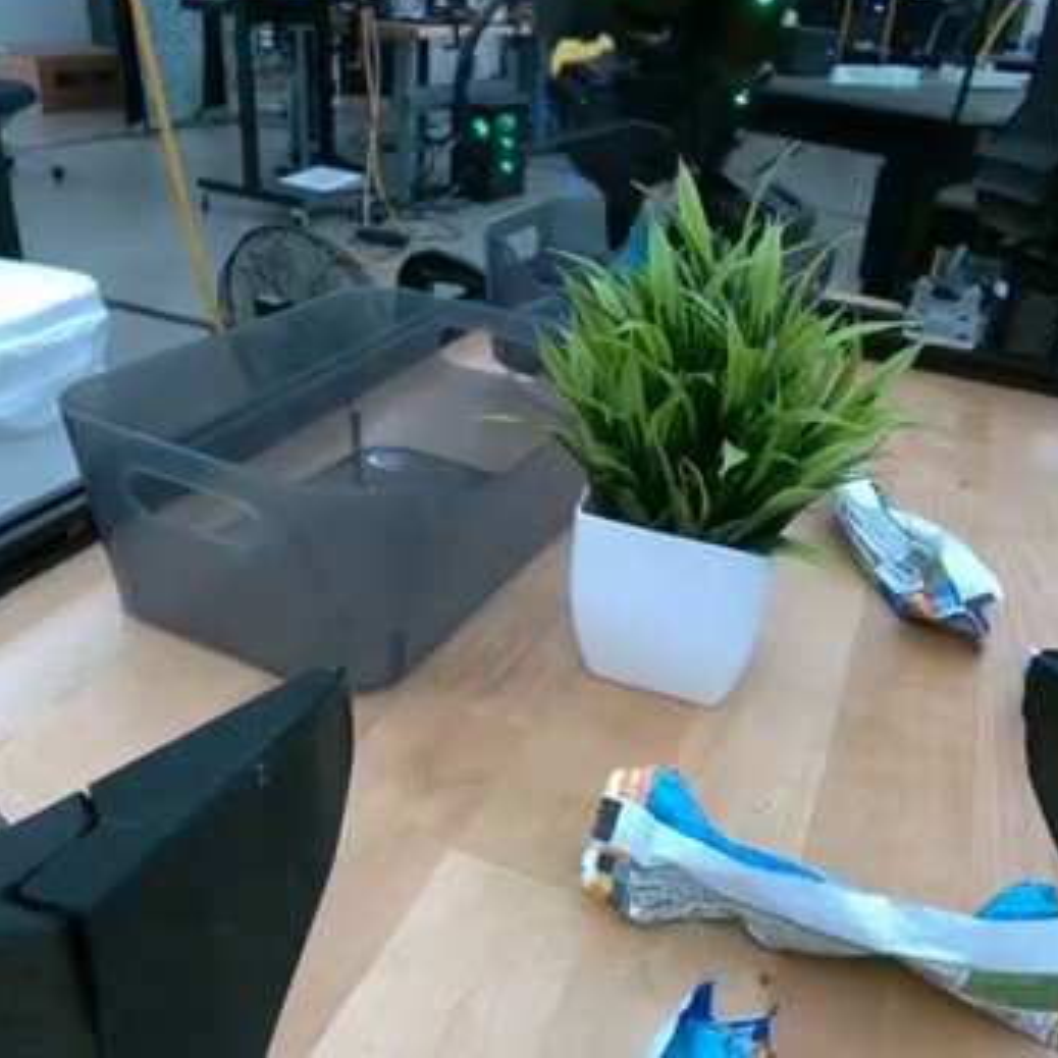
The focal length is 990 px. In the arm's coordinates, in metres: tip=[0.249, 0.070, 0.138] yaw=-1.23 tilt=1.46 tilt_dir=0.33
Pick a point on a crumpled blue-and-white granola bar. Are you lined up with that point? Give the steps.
Crumpled blue-and-white granola bar: pixel (845, 897)
Spot straight below the gripper: below the picture
Gap right in the picture: about 0.062 m
Gap up in the picture: about 0.083 m
Picture right, in the arm's axes = (cos(yaw), sin(yaw)) = (cos(-1.23), sin(-1.23)) = (0.334, -0.942)
Picture up, in the arm's axes = (-sin(yaw), cos(yaw)) = (0.942, 0.334)
Move = gap right * picture right + gap up * picture up = 0.062 * (0.334, -0.942) + 0.083 * (0.942, 0.334) = (0.099, -0.031) m
Target = tip + move = (0.249, 0.070) + (0.099, -0.031) = (0.348, 0.039) m
Length of the move = sqrt(0.099^2 + (-0.031)^2) = 0.104 m
Lined up (within 0.02 m)? 0.104 >= 0.02, so no
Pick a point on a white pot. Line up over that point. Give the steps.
White pot: pixel (671, 597)
Spot straight below the gripper: below the picture
Gap right in the picture: about 0.025 m
Gap up in the picture: about 0.186 m
Picture right, in the arm's axes = (cos(yaw), sin(yaw)) = (cos(-1.23), sin(-1.23)) = (0.334, -0.942)
Picture up, in the arm's axes = (-sin(yaw), cos(yaw)) = (0.942, 0.334)
Move = gap right * picture right + gap up * picture up = 0.025 * (0.334, -0.942) + 0.186 * (0.942, 0.334) = (0.184, 0.039) m
Target = tip + move = (0.249, 0.070) + (0.184, 0.039) = (0.433, 0.109) m
Length of the move = sqrt(0.184^2 + 0.039^2) = 0.188 m
Lined up before moving (within 0.02 m)? 0.188 >= 0.02, so no
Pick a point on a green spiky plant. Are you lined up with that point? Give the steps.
Green spiky plant: pixel (710, 371)
Spot straight below the gripper: below the picture
Gap right in the picture: about 0.028 m
Gap up in the picture: about 0.197 m
Picture right, in the arm's axes = (cos(yaw), sin(yaw)) = (cos(-1.23), sin(-1.23)) = (0.334, -0.942)
Picture up, in the arm's axes = (-sin(yaw), cos(yaw)) = (0.942, 0.334)
Move = gap right * picture right + gap up * picture up = 0.028 * (0.334, -0.942) + 0.197 * (0.942, 0.334) = (0.195, 0.039) m
Target = tip + move = (0.249, 0.070) + (0.195, 0.039) = (0.444, 0.109) m
Length of the move = sqrt(0.195^2 + 0.039^2) = 0.199 m
Lined up (within 0.02 m)? 0.199 >= 0.02, so no
